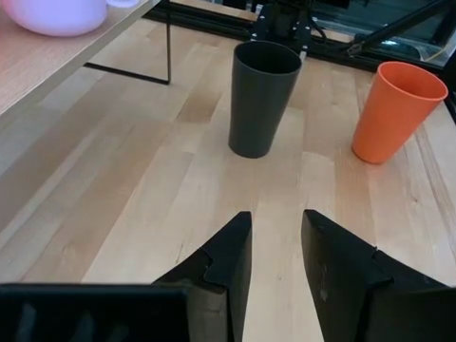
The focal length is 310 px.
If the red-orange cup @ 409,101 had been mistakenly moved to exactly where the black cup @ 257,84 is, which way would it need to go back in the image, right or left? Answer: Right.
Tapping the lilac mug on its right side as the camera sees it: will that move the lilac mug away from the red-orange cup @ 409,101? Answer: Yes.
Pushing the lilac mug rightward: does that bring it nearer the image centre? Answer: Yes.
